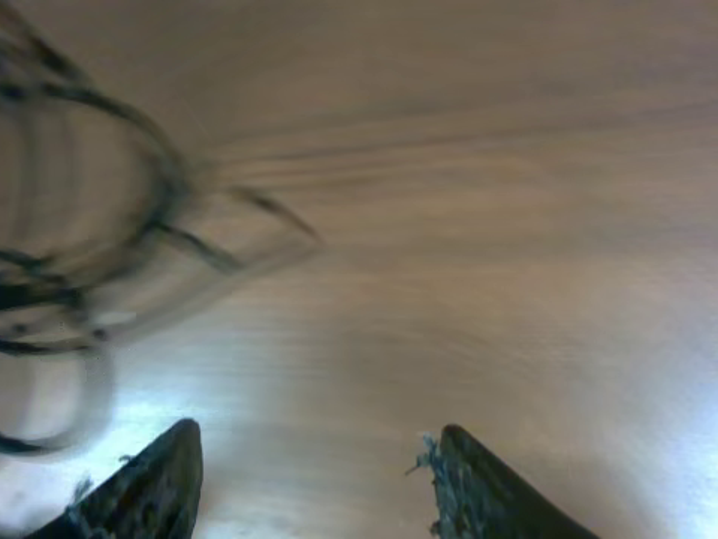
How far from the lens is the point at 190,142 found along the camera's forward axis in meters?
0.368

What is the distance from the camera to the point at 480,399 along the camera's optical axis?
0.316m

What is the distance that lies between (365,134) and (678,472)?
0.889 feet

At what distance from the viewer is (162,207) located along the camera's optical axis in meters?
0.382

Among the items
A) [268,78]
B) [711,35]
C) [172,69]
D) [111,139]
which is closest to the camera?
[711,35]

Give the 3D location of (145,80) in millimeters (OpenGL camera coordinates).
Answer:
(-171, 152, -376)

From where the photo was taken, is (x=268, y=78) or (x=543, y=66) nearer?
(x=543, y=66)

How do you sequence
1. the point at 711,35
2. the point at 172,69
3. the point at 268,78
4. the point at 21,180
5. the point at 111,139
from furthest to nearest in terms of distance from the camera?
1. the point at 21,180
2. the point at 111,139
3. the point at 172,69
4. the point at 268,78
5. the point at 711,35

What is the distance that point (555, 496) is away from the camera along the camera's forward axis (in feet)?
1.008

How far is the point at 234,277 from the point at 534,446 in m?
0.236

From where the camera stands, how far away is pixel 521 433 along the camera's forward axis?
31.0cm

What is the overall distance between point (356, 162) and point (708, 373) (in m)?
0.235

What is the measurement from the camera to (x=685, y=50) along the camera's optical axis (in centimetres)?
26.4

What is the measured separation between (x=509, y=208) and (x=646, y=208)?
7.1cm

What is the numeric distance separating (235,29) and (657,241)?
30.7 centimetres

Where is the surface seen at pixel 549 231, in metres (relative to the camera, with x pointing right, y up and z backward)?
(0.111, 0.022, -0.293)

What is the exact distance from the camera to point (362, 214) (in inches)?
12.95

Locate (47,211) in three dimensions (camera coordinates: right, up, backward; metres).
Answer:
(-0.288, 0.053, -0.425)

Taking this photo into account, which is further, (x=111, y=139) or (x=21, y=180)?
(x=21, y=180)

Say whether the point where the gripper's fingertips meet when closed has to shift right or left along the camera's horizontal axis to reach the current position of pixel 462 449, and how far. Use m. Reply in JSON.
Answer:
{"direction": "right", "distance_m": 0.024}

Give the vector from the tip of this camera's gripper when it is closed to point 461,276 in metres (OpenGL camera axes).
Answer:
(0.071, 0.030, -0.217)

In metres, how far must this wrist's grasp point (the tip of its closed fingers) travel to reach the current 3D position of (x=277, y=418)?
0.288

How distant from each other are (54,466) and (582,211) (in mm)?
513

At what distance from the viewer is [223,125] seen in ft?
1.170

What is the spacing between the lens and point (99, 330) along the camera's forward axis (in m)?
0.418

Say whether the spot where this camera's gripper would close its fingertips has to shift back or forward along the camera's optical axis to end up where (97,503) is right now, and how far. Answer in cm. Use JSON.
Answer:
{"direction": "back", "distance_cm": 3.5}

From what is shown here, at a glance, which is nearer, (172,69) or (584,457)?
(584,457)
